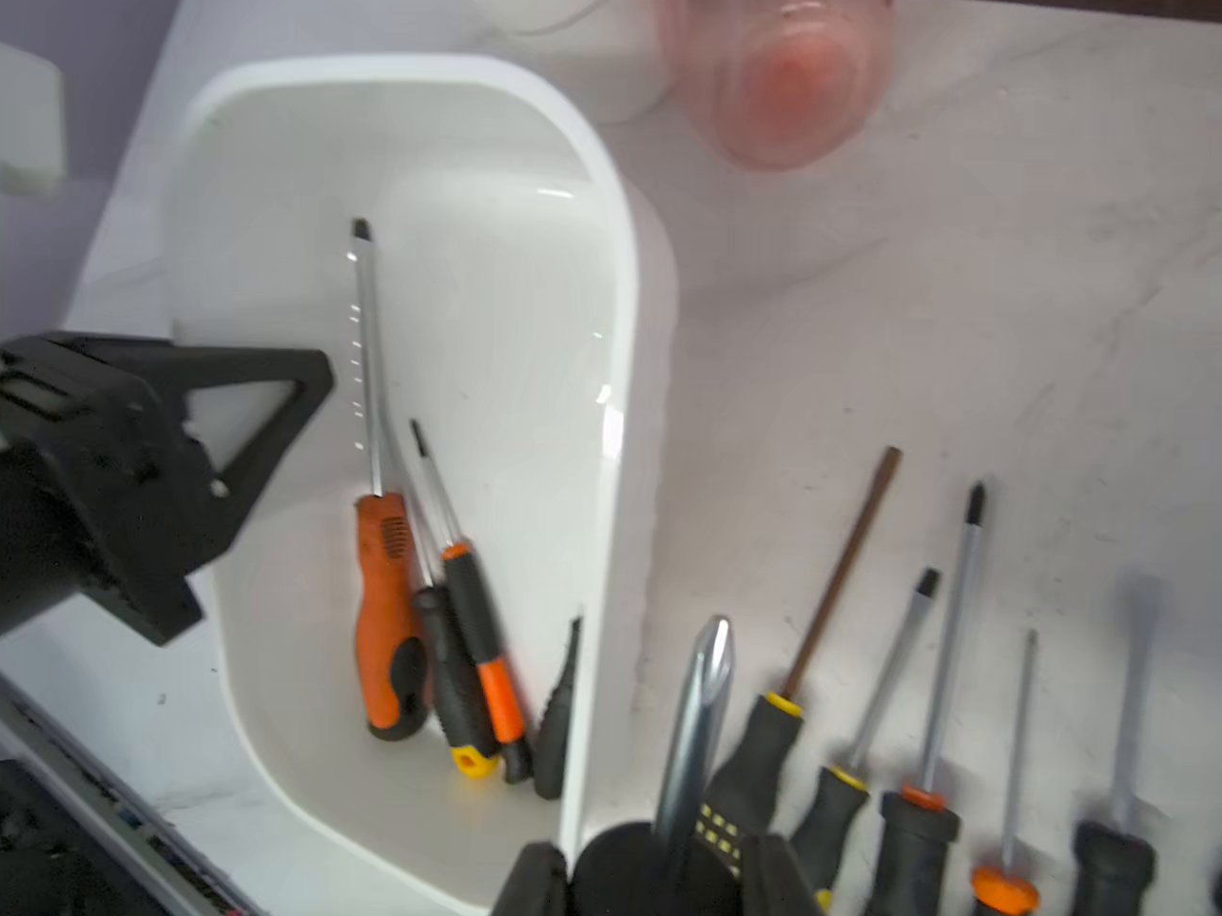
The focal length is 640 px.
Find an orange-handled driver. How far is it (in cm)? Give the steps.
Position in the image: (465, 584)
Endpoints: (416, 421), (525, 779)
Apparent size = √((525 - 416)² + (779 - 421)²) = 374 px
Real size ≈ 14.5 cm
Distance from the camera = focal length × real size / apparent size = 640 × 14.5 / 374 = 24.8 cm
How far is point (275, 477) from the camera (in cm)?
25.1
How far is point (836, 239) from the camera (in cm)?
26.6
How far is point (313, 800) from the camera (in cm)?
25.4
